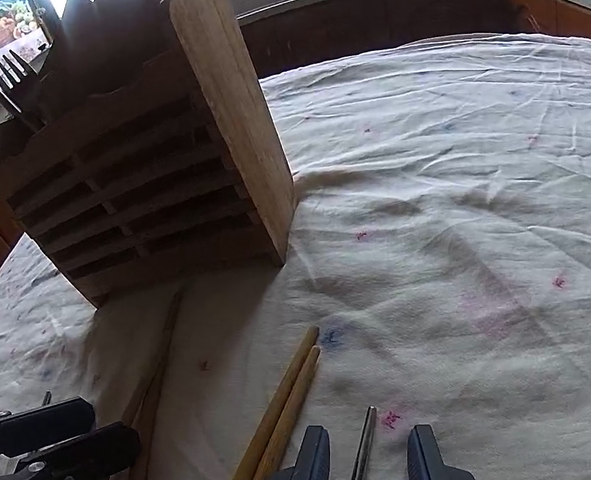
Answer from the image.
Next, the distance between the surface at 447,257 and the surface at 438,81. Answer: Around 231 millimetres.
Measure the surface at 168,21 to the surface at 450,280, straight line. Answer: Around 151 millimetres.
Please tell me the depth of the surface at 83,169 as seen from the camera. Answer: Around 174 millimetres.
I need to know: is the surface at 474,207 nearer the camera than the surface at 32,314 is? Yes or no? Answer: Yes.
Distance of the surface at 447,257 from the lens? Answer: Around 165 millimetres.
What depth does the camera see the surface at 168,21 at? Answer: Around 128 millimetres.
Tell me how far it is between the surface at 83,169 and the surface at 32,314. Answer: Around 182 millimetres.
The surface at 438,81 is how far from the camera? Answer: Around 327 millimetres.
